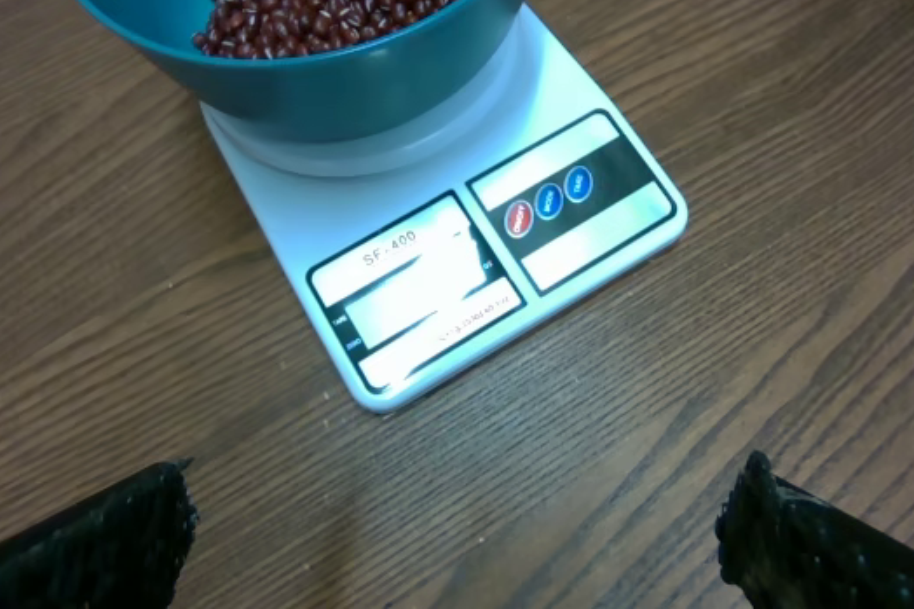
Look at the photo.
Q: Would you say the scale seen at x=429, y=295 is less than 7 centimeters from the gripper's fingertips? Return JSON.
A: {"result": false}
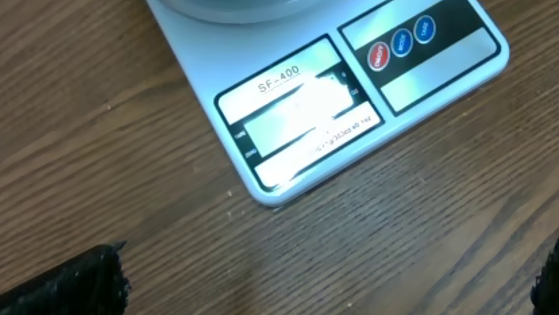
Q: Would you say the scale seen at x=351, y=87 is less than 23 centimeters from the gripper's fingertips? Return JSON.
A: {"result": true}
